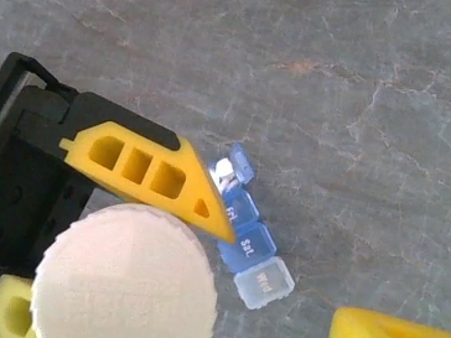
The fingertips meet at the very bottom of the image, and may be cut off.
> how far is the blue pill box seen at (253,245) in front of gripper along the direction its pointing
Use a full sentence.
Along the tool axis, the blue pill box seen at (253,245) sits beyond the tool tip by 23.1 cm.
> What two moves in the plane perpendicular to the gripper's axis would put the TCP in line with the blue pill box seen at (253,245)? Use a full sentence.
The sideways and vertical offset from the gripper's axis to the blue pill box seen at (253,245) is 7.0 cm right and 15.6 cm down.
